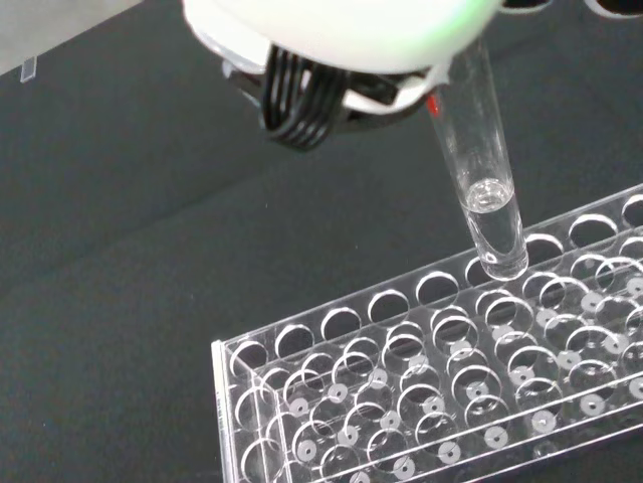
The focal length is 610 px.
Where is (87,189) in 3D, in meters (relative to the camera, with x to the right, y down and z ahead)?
(-0.201, -0.045, 0.524)

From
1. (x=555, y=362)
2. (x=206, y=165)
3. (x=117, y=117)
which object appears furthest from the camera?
(x=117, y=117)

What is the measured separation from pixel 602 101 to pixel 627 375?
185 millimetres

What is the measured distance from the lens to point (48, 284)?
1.562 ft

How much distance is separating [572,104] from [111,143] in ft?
1.248

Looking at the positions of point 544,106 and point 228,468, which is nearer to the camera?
point 228,468

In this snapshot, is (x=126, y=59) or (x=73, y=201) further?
(x=126, y=59)

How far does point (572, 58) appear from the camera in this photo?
0.417 meters

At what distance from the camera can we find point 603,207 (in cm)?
27.2

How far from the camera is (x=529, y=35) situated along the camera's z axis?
0.443m

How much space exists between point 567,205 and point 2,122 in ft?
1.822

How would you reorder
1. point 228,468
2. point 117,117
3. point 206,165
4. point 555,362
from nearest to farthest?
point 228,468 → point 555,362 → point 206,165 → point 117,117

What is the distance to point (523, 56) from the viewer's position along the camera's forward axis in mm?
434

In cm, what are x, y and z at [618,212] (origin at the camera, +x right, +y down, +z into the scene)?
(12.9, -1.3, 27.3)

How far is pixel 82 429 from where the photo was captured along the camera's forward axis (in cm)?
39.0

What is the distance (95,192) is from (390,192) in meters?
0.260

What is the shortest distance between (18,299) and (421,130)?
331 millimetres

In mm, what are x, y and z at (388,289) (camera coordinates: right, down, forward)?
(30, 22, 289)

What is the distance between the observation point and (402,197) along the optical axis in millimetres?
403

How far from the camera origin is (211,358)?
1.266 feet

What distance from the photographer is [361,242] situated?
39.5 cm

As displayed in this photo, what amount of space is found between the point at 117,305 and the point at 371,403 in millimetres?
213

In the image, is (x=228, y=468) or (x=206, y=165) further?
(x=206, y=165)
